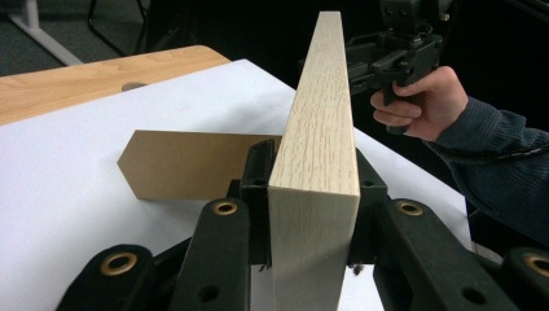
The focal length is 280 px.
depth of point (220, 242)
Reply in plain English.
Point (220, 242) appears at a camera distance of 2.4 inches.
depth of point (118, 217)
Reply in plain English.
Point (118, 217) appears at a camera distance of 9.0 inches.
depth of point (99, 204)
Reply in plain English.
Point (99, 204) appears at a camera distance of 9.0 inches.
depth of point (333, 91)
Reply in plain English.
Point (333, 91) appears at a camera distance of 4.4 inches.
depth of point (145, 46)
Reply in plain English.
Point (145, 46) appears at a camera distance of 56.4 inches.
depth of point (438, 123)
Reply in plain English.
Point (438, 123) appears at a camera distance of 12.8 inches.
